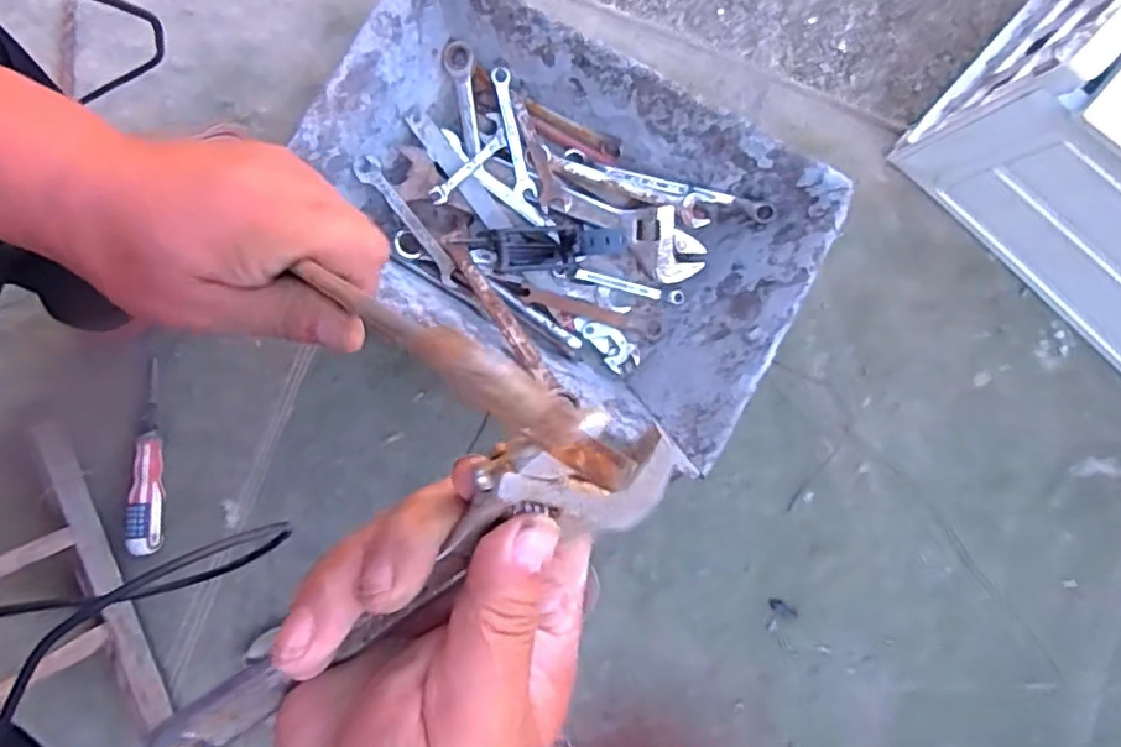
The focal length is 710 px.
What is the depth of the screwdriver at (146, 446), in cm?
73.5
